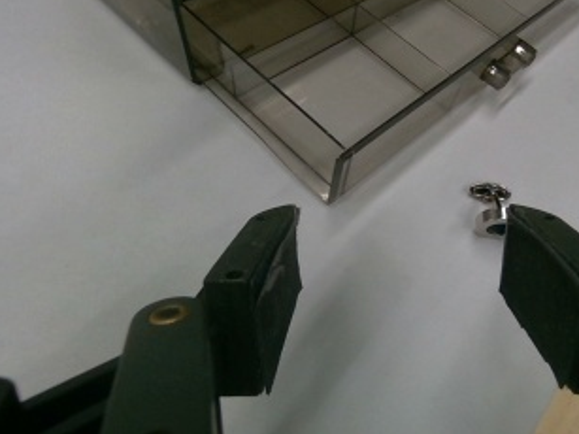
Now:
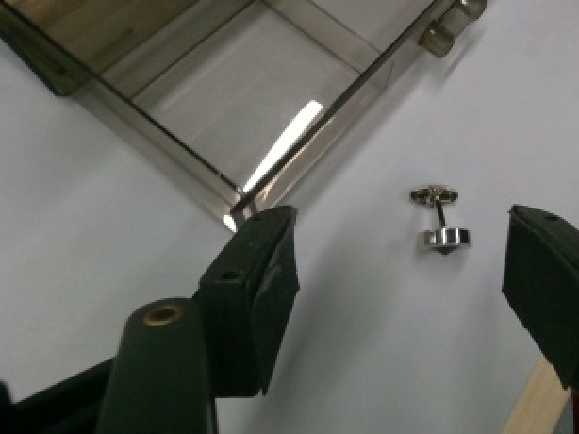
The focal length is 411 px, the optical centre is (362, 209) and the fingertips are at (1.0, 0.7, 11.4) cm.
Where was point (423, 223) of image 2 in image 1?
[480, 212]
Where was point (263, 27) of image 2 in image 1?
[353, 56]
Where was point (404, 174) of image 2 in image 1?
[464, 175]
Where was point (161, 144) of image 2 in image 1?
[272, 124]
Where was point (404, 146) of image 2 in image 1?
[464, 153]
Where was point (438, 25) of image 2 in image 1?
[498, 63]
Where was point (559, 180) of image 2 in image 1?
out of view
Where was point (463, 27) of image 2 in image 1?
[516, 69]
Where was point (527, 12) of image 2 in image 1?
[567, 71]
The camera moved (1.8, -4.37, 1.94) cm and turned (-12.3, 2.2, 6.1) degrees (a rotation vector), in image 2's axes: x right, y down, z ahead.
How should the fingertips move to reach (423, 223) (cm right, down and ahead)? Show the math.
Same point in image 1: (480, 212)
Lens distortion: small
Without the rotation = (480, 212) rotated by (12.3, -2.2, -6.1) degrees = (461, 111)
Shift in y = 111 − 223 = -112 px
Pixels from centre = 111 − 209 = -98 px
Depth = (focal length × move down − pixels from centre × move ahead) ÷ shift = (411 × (-4.37) − (-98) × 1.94) ÷ (-112) = (-1796.07 − (-190.12)) ÷ (-112) = -1605.95 ÷ (-112) = 14.3 cm
Right of the camera = (x − centre x) × depth ÷ focal length = (423 − 362) × 14.3 ÷ 411 = 2.1 cm
Down from the camera = (y − centre y) × depth ÷ focal length = (223 − 209) × 14.3 ÷ 411 = 0.5 cm
Offset = (right, down, depth) − fingertips = (2.1, 0.5, 14.3) − (1.0, 0.7, 11.4) = (1.1, -0.2, 2.9) cm
Between the fingers? no
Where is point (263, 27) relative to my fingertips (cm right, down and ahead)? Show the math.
Same point in image 1: (353, 56)
Lens distortion: small
Without the rotation = (353, 56) rotated by (12.3, -2.2, -6.1) degrees = (312, -52)
Shift in y = -52 − 27 = -79 px
Pixels from centre = -52 − 209 = -261 px
Depth = (focal length × move down − pixels from centre × move ahead) ÷ shift = (411 × (-4.37) − (-261) × 1.94) ÷ (-79) = (-1796.07 − (-506.34)) ÷ (-79) = -1289.73 ÷ (-79) = 16.3 cm
Right of the camera = (x − centre x) × depth ÷ focal length = (263 − 362) × 16.3 ÷ 411 = -3.9 cm
Down from the camera = (y − centre y) × depth ÷ focal length = (27 − 209) × 16.3 ÷ 411 = -7.2 cm
Offset = (right, down, depth) − fingertips = (-3.9, -7.2, 16.3) − (1.0, 0.7, 11.4) = (-4.9, -7.9, 4.9) cm
Between the fingers? no
